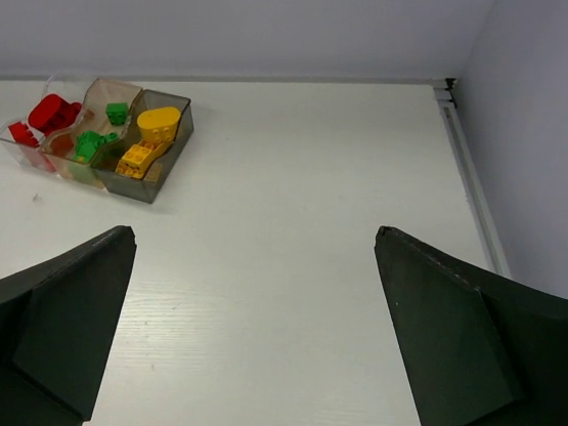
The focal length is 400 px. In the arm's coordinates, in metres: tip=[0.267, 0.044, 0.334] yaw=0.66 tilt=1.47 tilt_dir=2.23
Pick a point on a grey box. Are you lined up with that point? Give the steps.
Grey box: at (140, 187)
Where the gripper would land if it went straight down: (263, 384)
Offset right in the picture ≈ -0.163 m
Offset up in the picture ≈ 0.235 m
Picture right, in the arm's axes = (cos(yaw), sin(yaw)) = (cos(0.66), sin(0.66)) = (0.790, 0.613)
Picture up, in the arm's axes = (-sin(yaw), cos(yaw)) = (-0.613, 0.790)
Move = offset right × picture right + offset up × picture up = -0.163 × (0.790, 0.613) + 0.235 × (-0.613, 0.790) = (-0.273, 0.086) m
New position = tip + move = (0.267, 0.044) + (-0.273, 0.086) = (-0.006, 0.130) m
Distance to move = √((-0.273)² + 0.086²) = 0.286 m
Lined up (within 0.02 m)? 0.286 ≥ 0.02, so no
